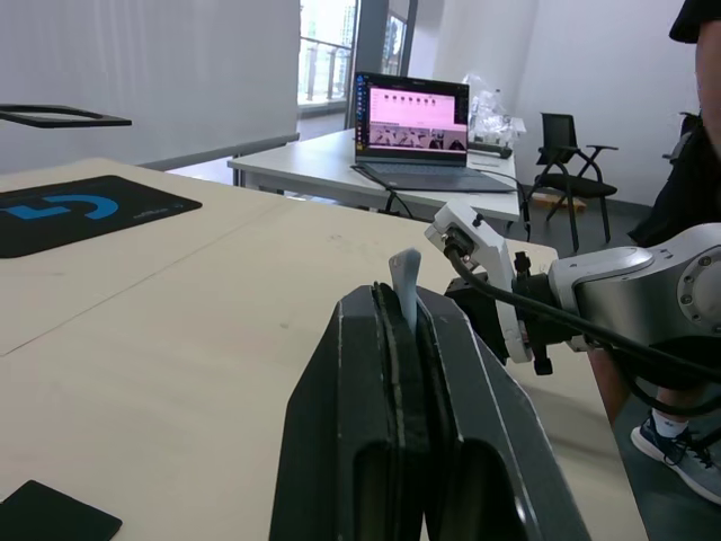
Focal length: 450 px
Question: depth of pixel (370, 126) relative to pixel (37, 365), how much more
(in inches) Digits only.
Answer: 36.4

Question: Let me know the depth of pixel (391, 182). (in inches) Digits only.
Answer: 40.7

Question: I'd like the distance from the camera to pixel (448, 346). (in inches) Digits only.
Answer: 2.7

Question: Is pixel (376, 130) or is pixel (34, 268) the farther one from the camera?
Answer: pixel (376, 130)

